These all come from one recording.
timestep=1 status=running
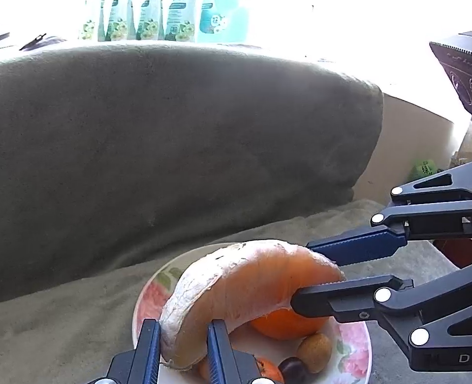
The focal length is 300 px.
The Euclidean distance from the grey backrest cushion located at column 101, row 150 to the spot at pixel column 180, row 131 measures 0.071 m.
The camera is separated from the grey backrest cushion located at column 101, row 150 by 0.223 m.
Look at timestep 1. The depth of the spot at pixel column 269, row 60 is 0.291 m.
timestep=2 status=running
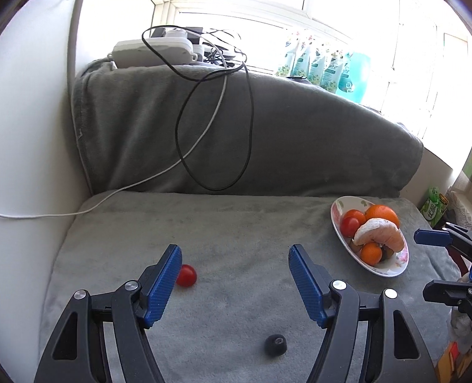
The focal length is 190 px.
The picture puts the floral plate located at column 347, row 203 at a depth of 0.315 m.
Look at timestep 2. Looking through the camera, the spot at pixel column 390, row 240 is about 0.219 m away.
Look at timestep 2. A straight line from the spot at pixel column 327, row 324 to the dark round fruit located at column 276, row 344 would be 0.115 m long.
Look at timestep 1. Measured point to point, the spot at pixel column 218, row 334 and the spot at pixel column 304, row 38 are 1.523 m apart.
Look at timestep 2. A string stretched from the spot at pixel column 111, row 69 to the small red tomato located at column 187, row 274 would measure 0.290 m.
